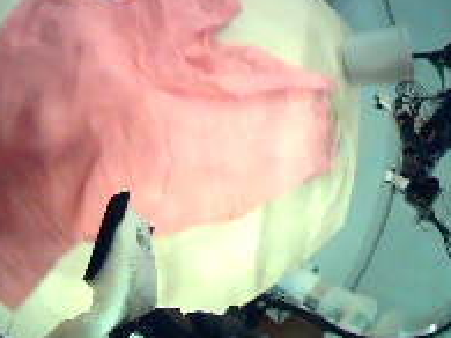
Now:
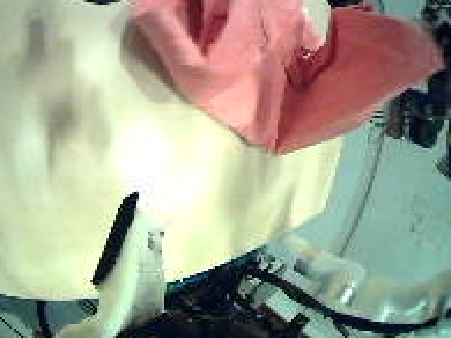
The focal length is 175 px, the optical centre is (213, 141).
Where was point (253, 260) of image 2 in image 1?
[264, 294]
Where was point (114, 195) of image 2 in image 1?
[85, 297]
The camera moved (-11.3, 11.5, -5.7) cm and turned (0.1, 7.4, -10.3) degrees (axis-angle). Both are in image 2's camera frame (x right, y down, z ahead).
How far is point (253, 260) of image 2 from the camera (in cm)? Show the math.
Match in image 1: (264, 294)
Lens distortion: too large to triangulate
Depth by eye ≈ 49.1 cm
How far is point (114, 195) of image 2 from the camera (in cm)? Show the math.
Match in image 1: (85, 297)
Lens distortion: too large to triangulate
Depth by eye ≈ 17.5 cm
